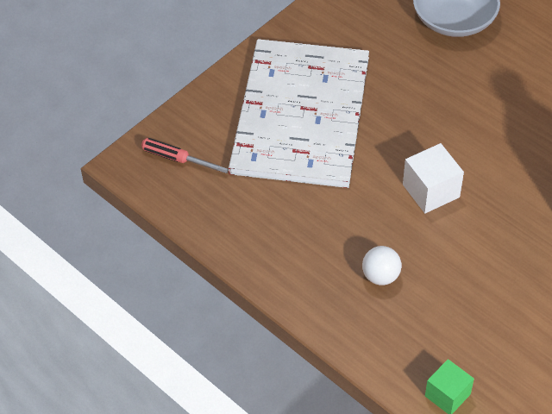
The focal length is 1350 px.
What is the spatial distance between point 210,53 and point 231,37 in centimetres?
6.0

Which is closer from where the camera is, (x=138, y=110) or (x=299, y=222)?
(x=299, y=222)

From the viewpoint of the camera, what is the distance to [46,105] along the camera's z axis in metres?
2.618

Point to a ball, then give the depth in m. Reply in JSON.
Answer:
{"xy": [381, 265], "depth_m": 1.352}

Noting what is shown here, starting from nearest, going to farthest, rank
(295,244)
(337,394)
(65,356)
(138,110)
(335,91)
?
1. (65,356)
2. (295,244)
3. (335,91)
4. (337,394)
5. (138,110)

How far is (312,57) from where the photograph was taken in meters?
1.553

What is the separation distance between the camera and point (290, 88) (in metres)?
1.525

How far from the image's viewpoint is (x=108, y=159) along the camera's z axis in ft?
4.867

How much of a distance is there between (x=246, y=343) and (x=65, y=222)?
0.422 metres

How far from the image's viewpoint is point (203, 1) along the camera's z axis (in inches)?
109.46

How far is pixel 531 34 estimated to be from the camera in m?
1.586

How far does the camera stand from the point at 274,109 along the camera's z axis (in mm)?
1508

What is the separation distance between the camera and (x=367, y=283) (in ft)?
4.537

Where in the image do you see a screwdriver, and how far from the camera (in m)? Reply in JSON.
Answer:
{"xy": [175, 153], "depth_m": 1.469}

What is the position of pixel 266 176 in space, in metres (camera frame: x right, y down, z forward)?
(-0.010, -0.033, 1.464)

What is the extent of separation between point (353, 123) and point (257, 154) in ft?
0.375

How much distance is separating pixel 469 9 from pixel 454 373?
51.2cm

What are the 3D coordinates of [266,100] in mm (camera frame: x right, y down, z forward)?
(-10, -120, 1515)

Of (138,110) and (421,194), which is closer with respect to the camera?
(421,194)
